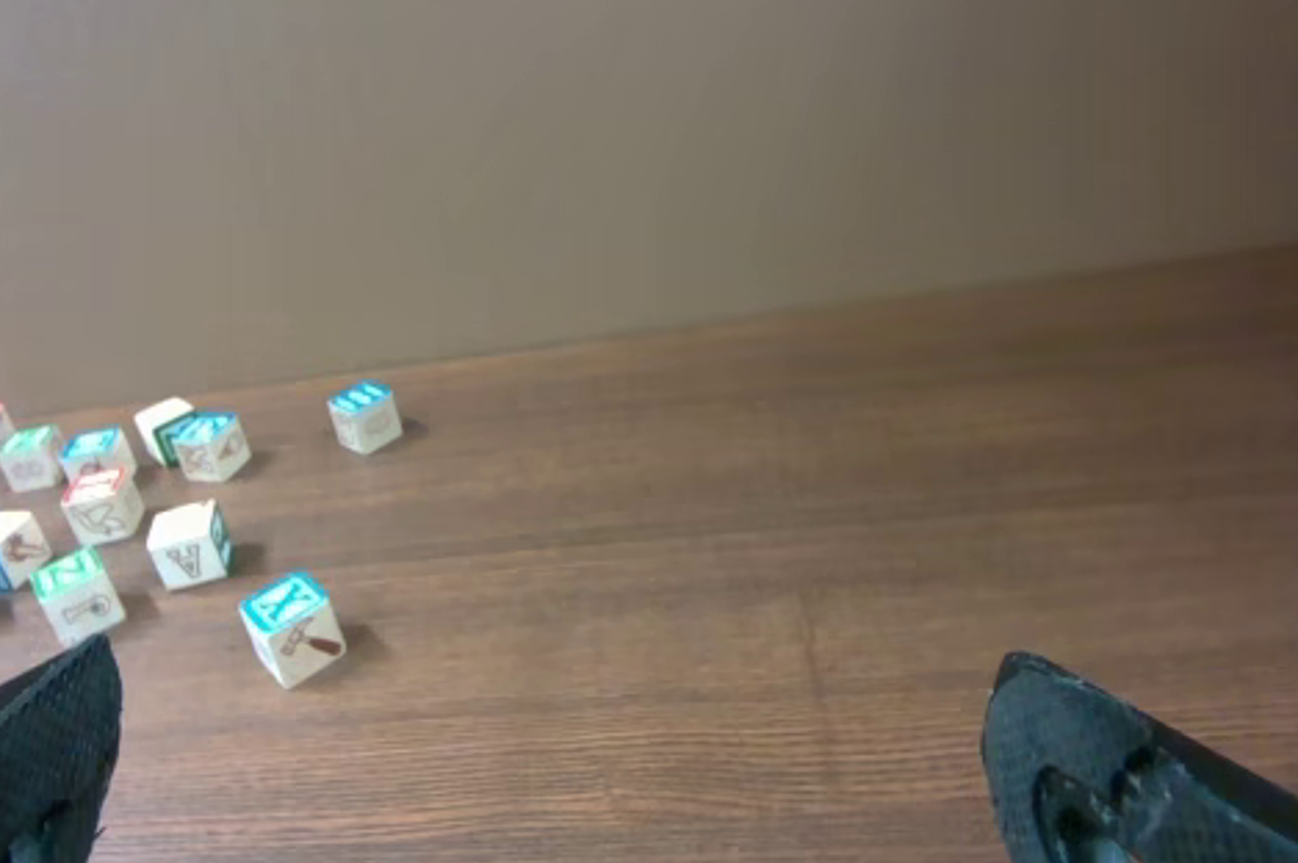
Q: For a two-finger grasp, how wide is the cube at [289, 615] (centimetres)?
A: Around 3.3 cm, I'd say.
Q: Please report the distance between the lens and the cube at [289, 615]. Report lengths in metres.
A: About 0.361 m from the camera.
